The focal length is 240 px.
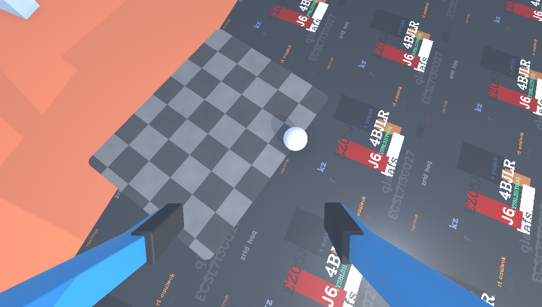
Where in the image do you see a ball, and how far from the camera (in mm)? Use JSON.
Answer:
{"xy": [295, 139], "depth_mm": 411}

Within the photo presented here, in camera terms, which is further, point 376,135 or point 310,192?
point 376,135

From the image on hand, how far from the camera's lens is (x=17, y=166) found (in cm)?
125.2

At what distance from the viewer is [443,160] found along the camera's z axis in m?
0.45

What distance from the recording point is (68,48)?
4.816 ft

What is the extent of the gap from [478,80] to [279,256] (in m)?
0.53

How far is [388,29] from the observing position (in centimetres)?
53.6

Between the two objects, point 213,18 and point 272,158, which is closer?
point 272,158

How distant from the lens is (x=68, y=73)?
141.8 cm

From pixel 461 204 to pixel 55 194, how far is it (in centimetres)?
162.3

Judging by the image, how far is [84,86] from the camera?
4.576 ft

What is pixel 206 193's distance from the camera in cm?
42.3

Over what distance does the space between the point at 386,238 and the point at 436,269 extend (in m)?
0.09

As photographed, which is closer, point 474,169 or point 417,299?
point 417,299

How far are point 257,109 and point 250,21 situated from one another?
0.22 meters

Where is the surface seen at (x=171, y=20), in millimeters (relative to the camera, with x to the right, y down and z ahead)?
(-633, -844, 1541)

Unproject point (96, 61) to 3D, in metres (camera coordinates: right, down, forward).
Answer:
(-1.043, -0.551, 1.445)

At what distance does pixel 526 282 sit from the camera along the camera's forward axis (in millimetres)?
392
